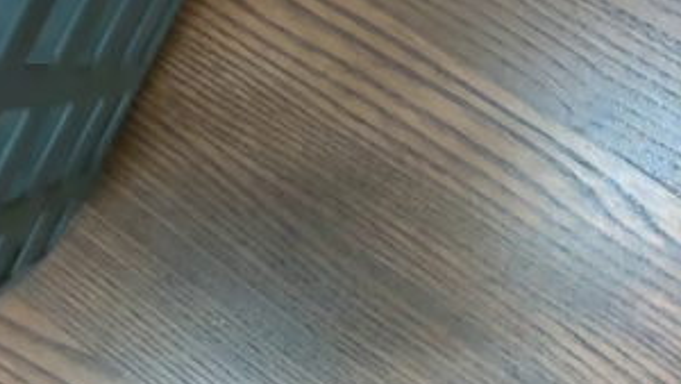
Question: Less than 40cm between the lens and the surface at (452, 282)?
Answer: Yes.

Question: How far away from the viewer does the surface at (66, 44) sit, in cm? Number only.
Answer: 14.9

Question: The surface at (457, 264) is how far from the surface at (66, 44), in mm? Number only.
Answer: 151

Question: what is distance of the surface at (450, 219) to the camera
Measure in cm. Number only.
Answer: 25.1

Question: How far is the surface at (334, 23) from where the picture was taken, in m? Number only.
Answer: 0.247

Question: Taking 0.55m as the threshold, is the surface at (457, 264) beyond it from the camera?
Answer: No.

